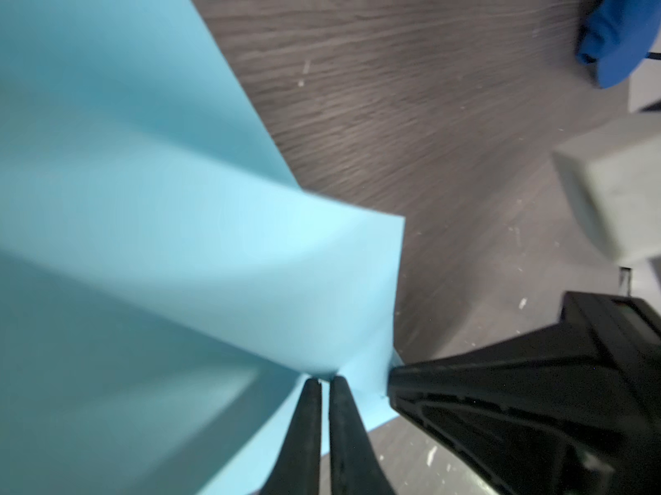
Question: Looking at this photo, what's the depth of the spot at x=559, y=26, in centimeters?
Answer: 21.7 cm

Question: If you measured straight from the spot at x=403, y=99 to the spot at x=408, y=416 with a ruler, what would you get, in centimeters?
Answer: 13.3 cm

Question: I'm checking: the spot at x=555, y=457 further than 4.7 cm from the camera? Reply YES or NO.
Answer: YES

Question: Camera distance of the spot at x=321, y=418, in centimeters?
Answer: 7.6 cm

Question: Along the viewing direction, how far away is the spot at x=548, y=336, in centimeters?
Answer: 11.3 cm

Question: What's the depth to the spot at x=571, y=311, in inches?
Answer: 5.0 in

